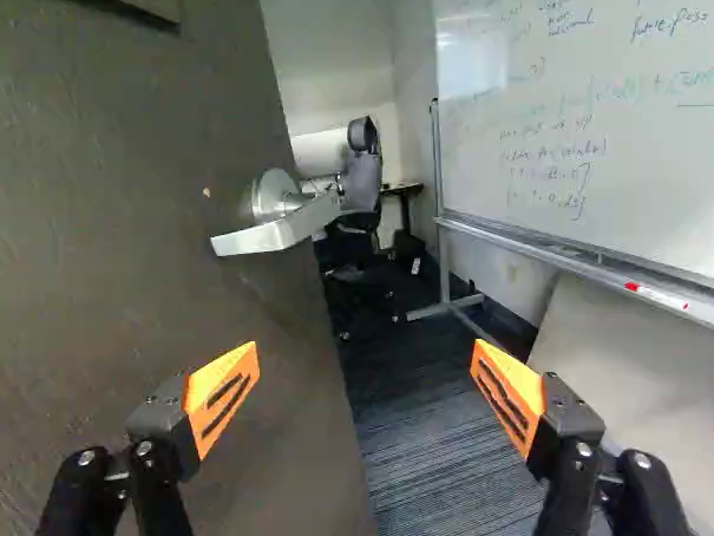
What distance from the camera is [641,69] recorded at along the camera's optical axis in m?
0.575

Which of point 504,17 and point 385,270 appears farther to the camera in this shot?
point 385,270

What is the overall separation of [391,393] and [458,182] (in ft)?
3.443

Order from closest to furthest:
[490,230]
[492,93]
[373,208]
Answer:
[492,93], [490,230], [373,208]

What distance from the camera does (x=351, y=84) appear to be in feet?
8.360

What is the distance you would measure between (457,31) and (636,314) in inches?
46.91

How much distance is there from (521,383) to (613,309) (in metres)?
1.052

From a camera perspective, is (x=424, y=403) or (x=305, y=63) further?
(x=305, y=63)

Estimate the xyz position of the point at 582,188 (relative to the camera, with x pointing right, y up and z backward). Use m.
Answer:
(0.611, 0.216, -0.758)

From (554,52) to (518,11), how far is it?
0.660 feet

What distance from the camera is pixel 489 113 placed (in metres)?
1.050

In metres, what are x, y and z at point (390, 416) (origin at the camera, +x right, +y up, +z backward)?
(0.141, -0.638, -1.165)

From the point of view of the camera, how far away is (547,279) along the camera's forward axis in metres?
1.292

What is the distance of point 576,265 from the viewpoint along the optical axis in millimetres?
764

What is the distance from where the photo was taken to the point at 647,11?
0.539m

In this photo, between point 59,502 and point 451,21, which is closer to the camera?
point 59,502

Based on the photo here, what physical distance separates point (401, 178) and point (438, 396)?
221.8cm

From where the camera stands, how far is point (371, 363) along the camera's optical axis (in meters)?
1.499

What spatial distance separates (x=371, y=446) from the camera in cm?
104.9

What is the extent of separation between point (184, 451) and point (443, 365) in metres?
1.445

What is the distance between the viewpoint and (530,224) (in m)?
0.964

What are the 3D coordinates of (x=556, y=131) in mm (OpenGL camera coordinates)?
(564, 385, -800)

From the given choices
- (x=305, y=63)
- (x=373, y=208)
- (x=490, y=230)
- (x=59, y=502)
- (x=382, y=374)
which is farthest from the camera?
(x=305, y=63)
